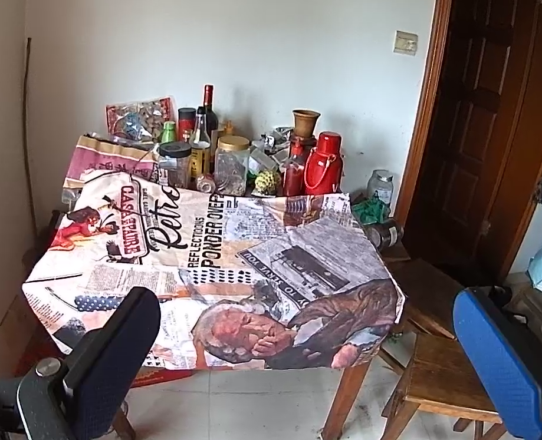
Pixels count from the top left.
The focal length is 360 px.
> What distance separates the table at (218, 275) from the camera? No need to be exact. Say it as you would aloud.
Seventy-one centimetres
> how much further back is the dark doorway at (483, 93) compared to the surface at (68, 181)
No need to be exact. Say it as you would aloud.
Eighty-four centimetres
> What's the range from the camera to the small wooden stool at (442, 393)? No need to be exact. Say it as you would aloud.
Seventy-six centimetres
